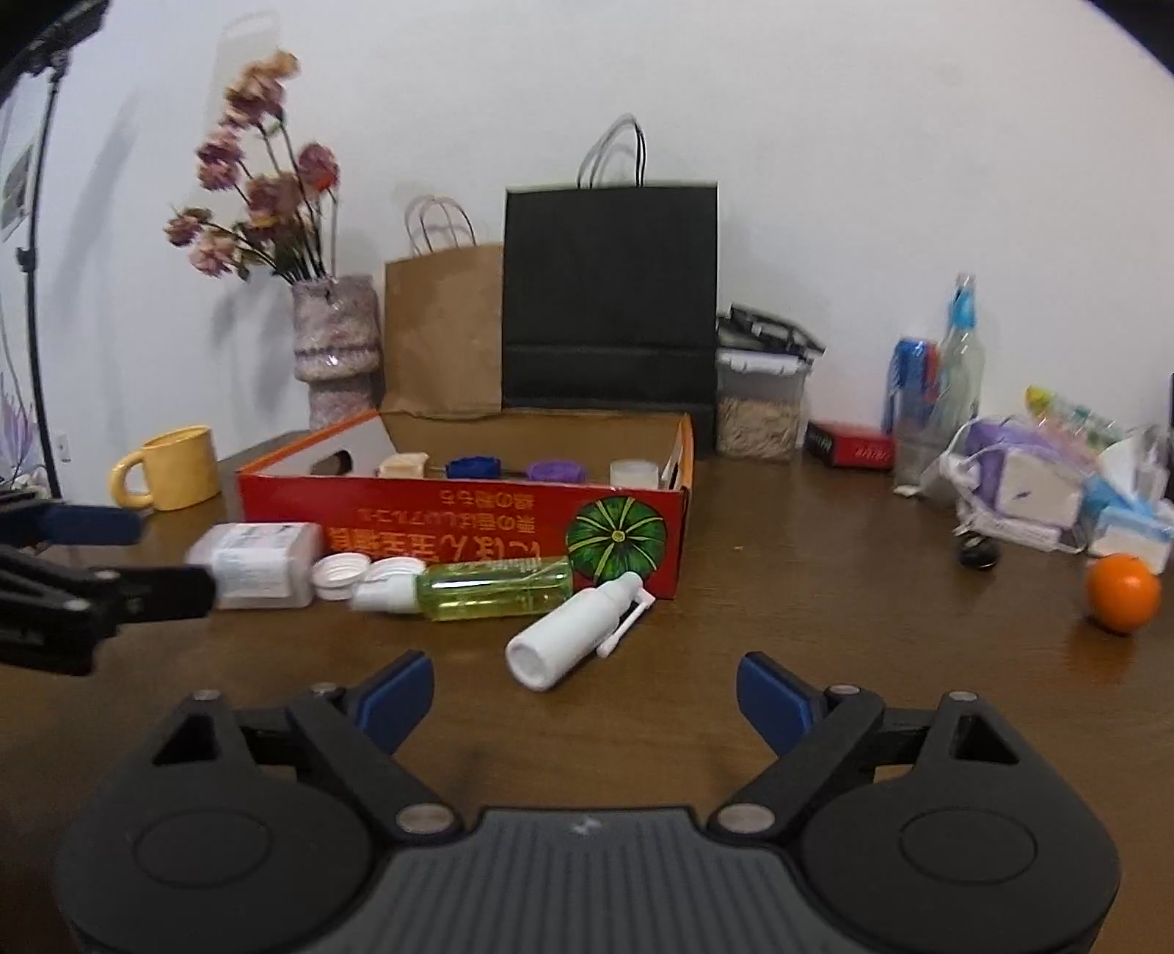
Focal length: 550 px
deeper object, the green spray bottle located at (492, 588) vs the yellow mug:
The yellow mug.
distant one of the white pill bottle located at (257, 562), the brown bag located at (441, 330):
The brown bag.
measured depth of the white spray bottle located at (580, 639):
26.1 cm.
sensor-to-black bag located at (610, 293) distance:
57.8 cm.
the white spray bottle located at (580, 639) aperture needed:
2.9 cm.
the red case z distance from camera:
58.6 cm.
